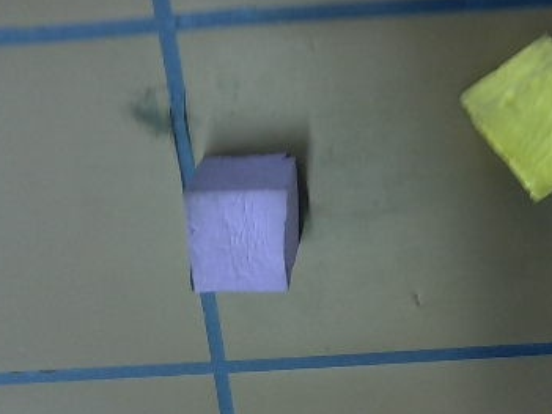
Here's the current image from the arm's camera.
depth check: the surface at (151, 392) vs the surface at (84, 40), which is farther
(1) the surface at (151, 392)
(2) the surface at (84, 40)
(1)
How far away from the viewer does the surface at (448, 211) sit?
(1) 24.0 centimetres
(2) 45.1 centimetres
(3) 84.6 centimetres
(2)
Work out how far the surface at (448, 211) is from the surface at (151, 392).
(1) 24.3 centimetres
(2) 53.1 centimetres
(3) 115.7 centimetres
(4) 252.3 centimetres
(1)
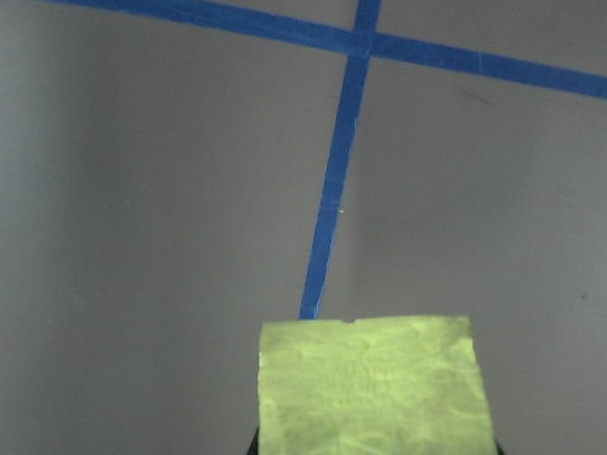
How far away from the viewer does the surface at (491, 22) sit?
(1) 37.8 centimetres
(2) 10.3 centimetres
(3) 15.9 centimetres
(4) 24.5 centimetres
(4)
Work out how far the surface at (491, 22) is from the surface at (535, 10).
(1) 4.5 centimetres
(2) 2.1 centimetres
(3) 9.6 centimetres
(4) 20.5 centimetres
(2)
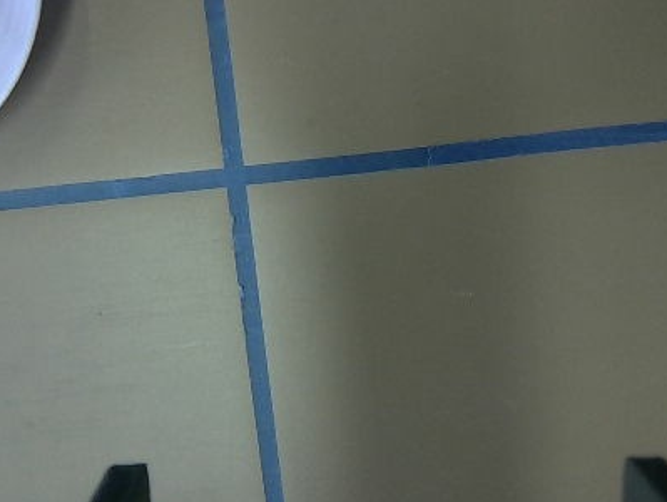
How far away from the viewer does the surface at (214, 348) sit?
(1) 40.8 centimetres
(2) 19.6 centimetres
(1)
Work out how far the surface at (652, 84) is from the surface at (285, 2).
(1) 6.3 centimetres
(2) 18.3 centimetres
(3) 9.0 centimetres
(4) 12.8 centimetres
(2)
